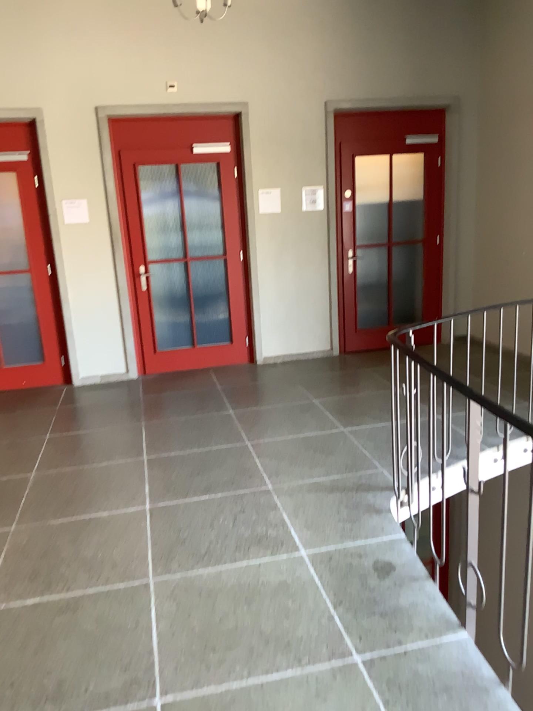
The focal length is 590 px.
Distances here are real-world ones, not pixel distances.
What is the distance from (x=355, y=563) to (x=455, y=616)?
487 millimetres

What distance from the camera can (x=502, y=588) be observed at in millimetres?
1913

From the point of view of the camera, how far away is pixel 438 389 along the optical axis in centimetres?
230

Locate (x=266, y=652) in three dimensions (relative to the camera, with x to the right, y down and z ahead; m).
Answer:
(0.00, 1.09, 2.11)

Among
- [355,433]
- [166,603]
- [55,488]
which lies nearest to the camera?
[166,603]

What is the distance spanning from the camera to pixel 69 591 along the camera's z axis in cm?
250

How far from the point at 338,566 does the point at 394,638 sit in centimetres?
47

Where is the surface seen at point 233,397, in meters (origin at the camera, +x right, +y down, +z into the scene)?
(-0.26, 0.41, 4.87)

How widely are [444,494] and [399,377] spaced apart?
667 millimetres

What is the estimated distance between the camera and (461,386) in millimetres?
2260

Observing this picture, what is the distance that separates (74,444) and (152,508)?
1.20 m

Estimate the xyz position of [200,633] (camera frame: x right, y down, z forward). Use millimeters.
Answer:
(-246, 1071, 2215)

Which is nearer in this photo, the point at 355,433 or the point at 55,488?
the point at 55,488

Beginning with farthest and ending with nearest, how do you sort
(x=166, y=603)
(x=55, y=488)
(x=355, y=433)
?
(x=355, y=433)
(x=55, y=488)
(x=166, y=603)

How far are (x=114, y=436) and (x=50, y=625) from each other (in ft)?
6.46

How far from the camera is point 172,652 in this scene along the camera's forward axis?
2121 millimetres

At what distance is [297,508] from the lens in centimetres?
309

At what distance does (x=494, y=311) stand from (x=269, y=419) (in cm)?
176

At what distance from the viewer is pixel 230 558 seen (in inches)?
106

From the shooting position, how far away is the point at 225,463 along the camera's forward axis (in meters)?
3.66

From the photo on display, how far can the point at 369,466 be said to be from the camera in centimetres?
353

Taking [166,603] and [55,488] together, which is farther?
[55,488]
